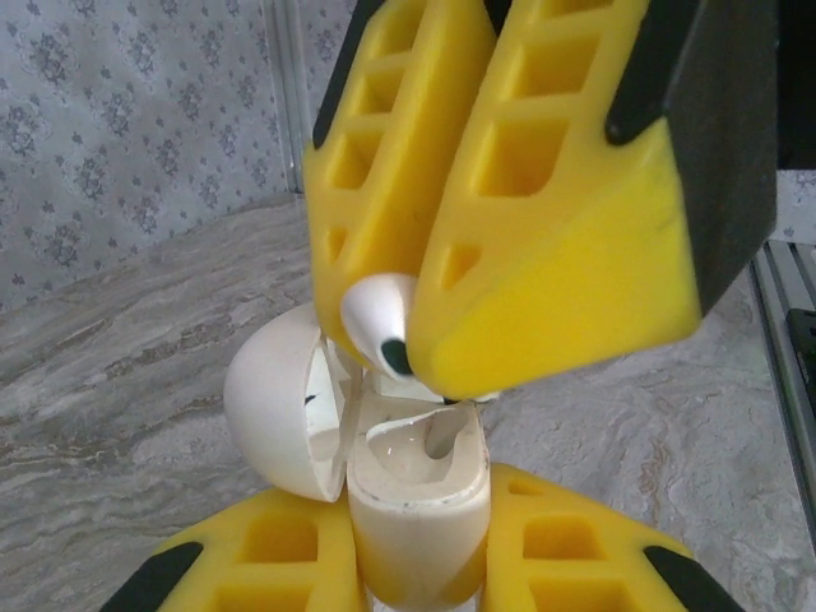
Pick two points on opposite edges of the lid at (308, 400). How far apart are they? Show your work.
Actual span ≈ 2.1 cm
Opposite edges: (226, 382), (357, 411)
Apparent span = sqrt((357 - 226)^2 + (411 - 382)^2) = 134 px
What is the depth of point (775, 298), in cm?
52.1
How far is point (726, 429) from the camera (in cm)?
35.5
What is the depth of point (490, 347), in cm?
6.2
